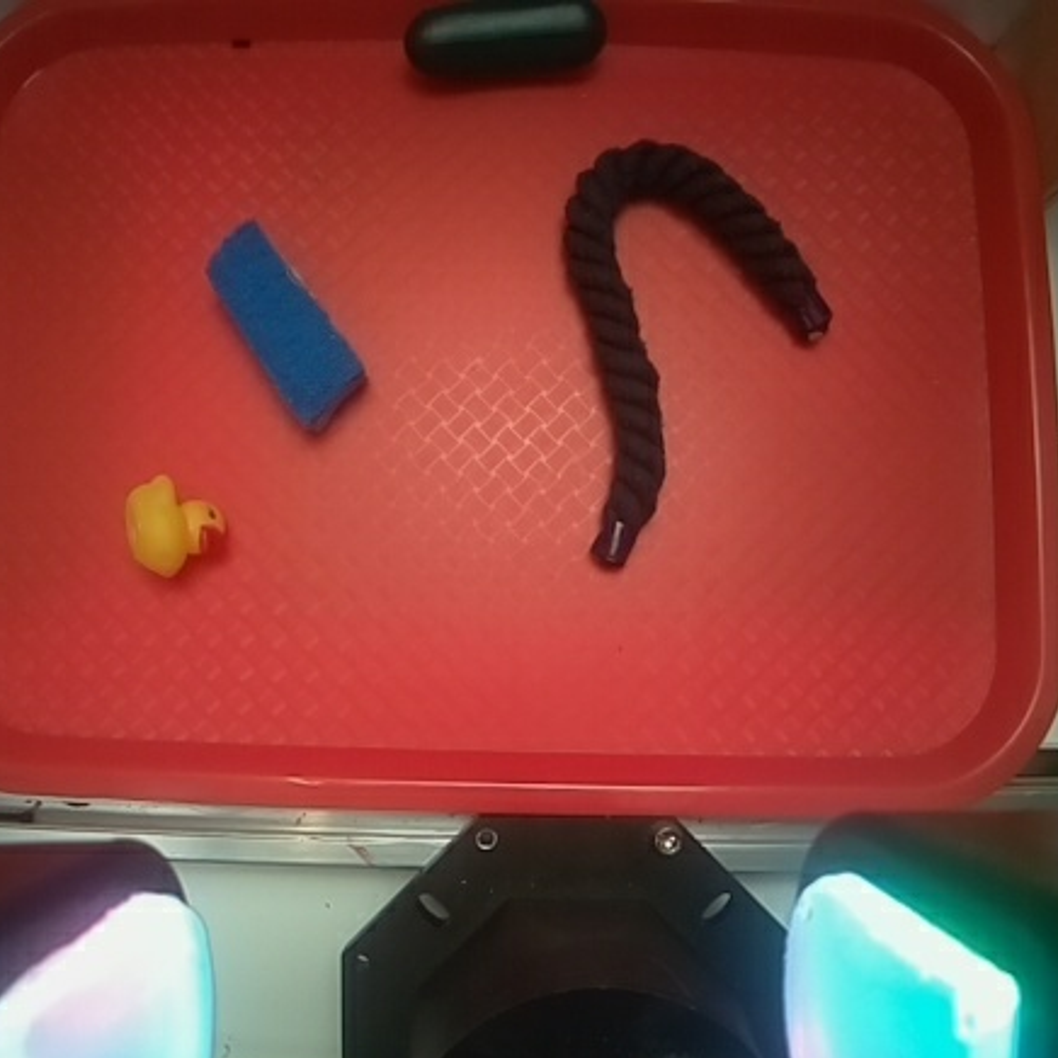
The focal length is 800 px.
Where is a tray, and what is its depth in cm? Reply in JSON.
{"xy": [467, 731], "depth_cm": 28.2}
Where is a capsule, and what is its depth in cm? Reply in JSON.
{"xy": [505, 37], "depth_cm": 28.2}
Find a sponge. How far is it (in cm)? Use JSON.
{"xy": [287, 323], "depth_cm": 26.9}
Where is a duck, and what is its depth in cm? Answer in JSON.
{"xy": [168, 525], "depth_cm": 26.2}
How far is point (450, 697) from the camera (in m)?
0.28
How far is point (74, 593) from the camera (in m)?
0.28
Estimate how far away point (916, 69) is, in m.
0.29
